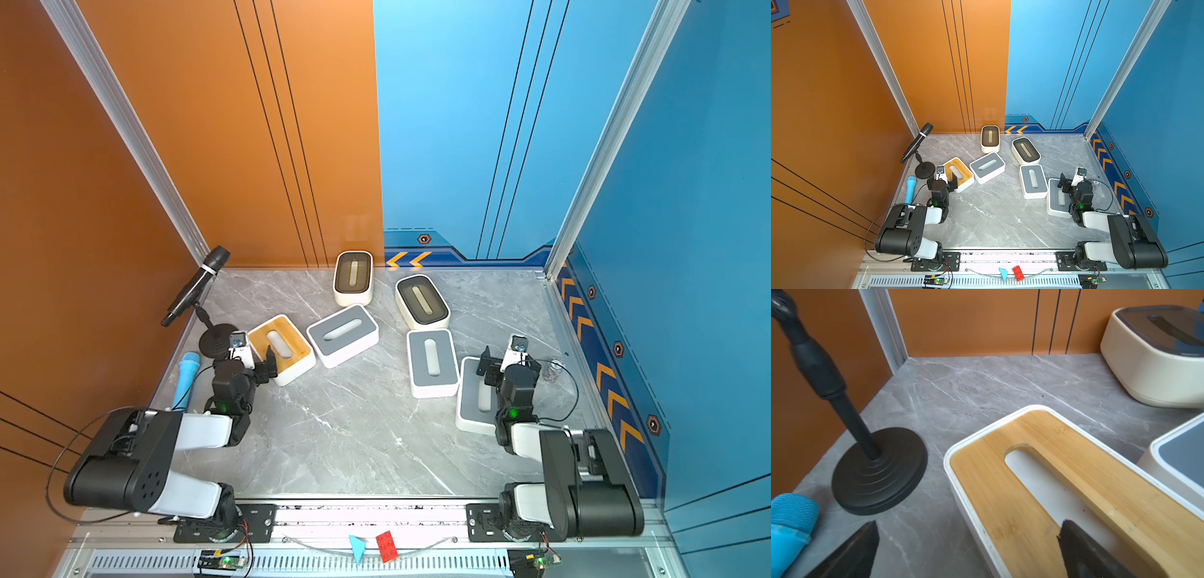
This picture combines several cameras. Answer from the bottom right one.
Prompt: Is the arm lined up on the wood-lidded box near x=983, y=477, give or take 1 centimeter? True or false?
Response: False.

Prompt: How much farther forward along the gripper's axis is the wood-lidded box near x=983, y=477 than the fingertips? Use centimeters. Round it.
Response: 6

